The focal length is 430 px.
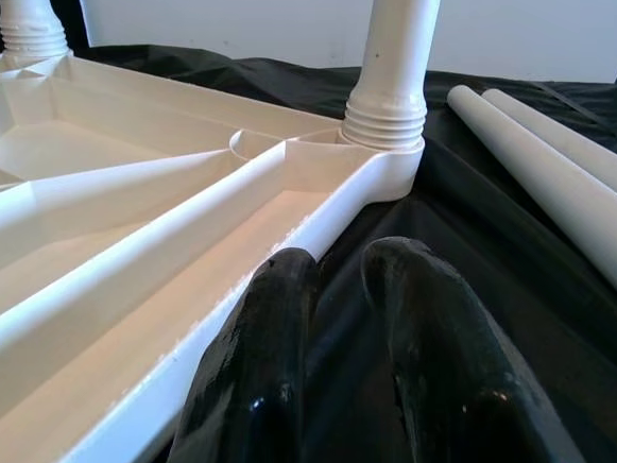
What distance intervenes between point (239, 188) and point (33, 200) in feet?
0.29

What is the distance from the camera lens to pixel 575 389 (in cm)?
14.7

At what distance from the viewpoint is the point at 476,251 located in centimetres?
22.2

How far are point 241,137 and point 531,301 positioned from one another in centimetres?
18.6

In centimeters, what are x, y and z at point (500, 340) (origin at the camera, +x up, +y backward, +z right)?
(-1.6, -6.3, 2.8)

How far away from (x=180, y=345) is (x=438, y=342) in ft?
0.25

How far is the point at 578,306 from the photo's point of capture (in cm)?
18.1

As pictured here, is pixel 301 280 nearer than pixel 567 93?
Yes

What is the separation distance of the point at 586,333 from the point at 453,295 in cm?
14.2

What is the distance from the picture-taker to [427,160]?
0.28m

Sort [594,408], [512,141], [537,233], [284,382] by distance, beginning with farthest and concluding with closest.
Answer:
[512,141]
[537,233]
[594,408]
[284,382]

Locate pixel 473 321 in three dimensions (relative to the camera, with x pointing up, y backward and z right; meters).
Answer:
(-0.014, -0.065, 0.025)

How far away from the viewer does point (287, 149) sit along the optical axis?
241mm

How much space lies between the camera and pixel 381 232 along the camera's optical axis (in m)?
0.23

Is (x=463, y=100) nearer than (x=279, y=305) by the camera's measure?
No

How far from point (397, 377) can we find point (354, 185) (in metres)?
0.15

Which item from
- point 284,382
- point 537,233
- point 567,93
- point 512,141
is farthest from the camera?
point 567,93

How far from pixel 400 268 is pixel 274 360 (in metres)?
0.03

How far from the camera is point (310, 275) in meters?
0.09

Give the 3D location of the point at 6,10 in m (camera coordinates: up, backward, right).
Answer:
(0.181, -0.347, -0.247)

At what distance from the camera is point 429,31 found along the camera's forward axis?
22.8 cm

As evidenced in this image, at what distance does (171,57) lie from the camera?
43.6 cm
